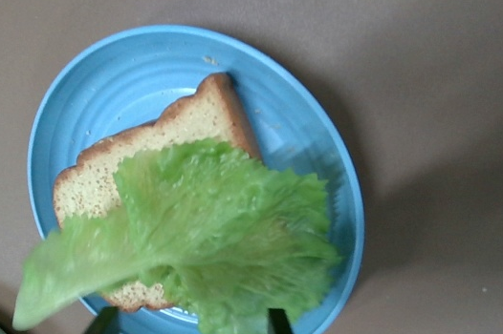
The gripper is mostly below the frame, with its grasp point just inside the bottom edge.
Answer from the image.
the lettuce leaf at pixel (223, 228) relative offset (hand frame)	right by 1 cm, up by 4 cm, forward by 0 cm
